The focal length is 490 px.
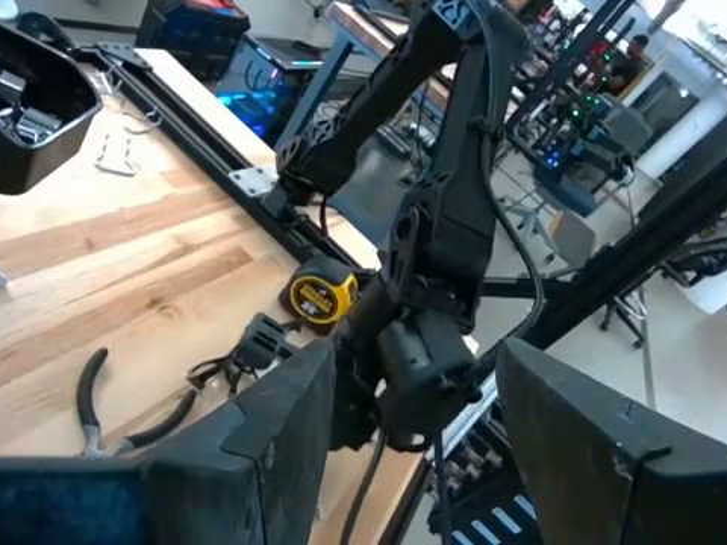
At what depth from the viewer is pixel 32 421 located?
37.1 cm

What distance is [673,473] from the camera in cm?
5.3

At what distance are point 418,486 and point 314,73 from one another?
188.5cm

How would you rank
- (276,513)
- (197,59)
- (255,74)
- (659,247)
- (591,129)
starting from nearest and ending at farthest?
(276,513) < (659,247) < (591,129) < (255,74) < (197,59)

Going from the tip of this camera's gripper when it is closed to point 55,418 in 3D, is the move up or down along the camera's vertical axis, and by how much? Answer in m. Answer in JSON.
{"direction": "down", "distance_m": 0.093}

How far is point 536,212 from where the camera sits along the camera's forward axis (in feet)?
11.756

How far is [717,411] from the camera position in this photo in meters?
3.352

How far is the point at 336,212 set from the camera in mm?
821

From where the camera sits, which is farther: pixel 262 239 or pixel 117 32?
pixel 117 32

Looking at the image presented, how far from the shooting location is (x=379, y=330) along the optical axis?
14.56 inches

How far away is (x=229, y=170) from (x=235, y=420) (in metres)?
0.713

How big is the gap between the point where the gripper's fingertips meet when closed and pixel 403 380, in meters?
0.233

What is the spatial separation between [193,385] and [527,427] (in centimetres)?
43.2

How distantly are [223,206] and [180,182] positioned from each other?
0.205ft

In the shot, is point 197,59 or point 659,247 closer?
point 659,247

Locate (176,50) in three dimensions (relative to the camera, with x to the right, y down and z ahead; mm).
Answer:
(-846, -1005, 2238)

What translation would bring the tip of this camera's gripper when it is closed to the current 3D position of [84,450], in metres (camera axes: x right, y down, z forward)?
(-0.227, 0.116, 0.268)

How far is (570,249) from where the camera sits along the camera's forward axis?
3785 millimetres

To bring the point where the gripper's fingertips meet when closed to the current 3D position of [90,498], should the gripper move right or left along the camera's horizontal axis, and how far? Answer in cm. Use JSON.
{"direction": "left", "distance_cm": 3.3}

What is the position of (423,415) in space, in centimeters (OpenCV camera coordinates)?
(4.3, 10.1, 34.5)

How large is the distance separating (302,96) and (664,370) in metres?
3.035

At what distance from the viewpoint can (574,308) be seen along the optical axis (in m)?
0.544

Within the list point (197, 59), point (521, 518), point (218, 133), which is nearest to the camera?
point (521, 518)

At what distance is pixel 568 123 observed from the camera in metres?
1.743

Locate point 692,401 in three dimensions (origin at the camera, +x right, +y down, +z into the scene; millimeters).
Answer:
(2233, 877, 3222)

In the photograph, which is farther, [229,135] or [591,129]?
[591,129]

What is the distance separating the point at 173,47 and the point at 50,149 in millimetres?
2252
